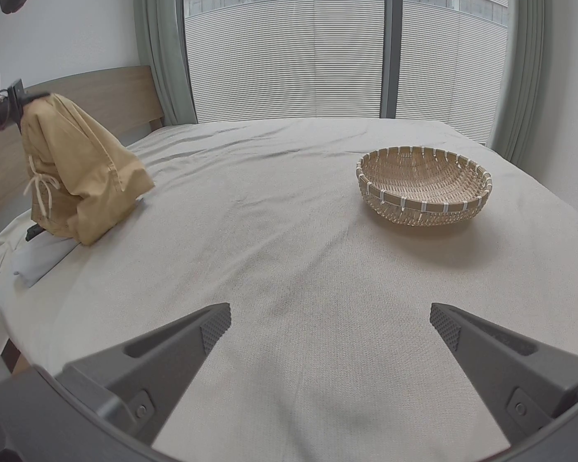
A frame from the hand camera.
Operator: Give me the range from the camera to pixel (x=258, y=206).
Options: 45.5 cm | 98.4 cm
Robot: 45.5 cm
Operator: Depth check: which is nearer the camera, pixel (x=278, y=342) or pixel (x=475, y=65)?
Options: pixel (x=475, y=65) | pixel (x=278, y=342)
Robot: pixel (x=278, y=342)
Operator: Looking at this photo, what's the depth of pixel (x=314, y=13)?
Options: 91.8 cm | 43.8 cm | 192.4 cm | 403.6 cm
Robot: 91.8 cm
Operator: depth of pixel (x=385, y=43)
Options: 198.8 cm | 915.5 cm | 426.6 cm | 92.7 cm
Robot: 92.7 cm
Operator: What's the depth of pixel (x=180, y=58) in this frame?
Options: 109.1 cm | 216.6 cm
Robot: 109.1 cm
